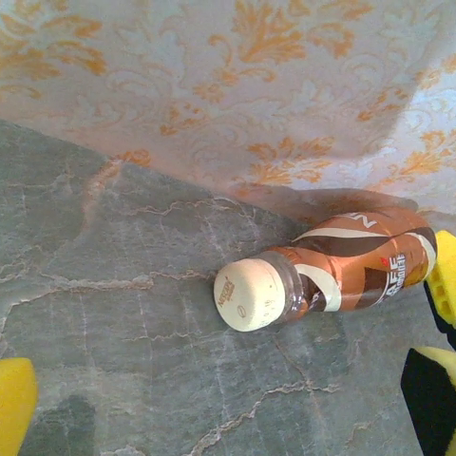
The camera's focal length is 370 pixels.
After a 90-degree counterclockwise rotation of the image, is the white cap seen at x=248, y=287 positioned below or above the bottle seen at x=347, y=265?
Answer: below
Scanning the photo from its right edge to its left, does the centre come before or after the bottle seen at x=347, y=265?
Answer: after
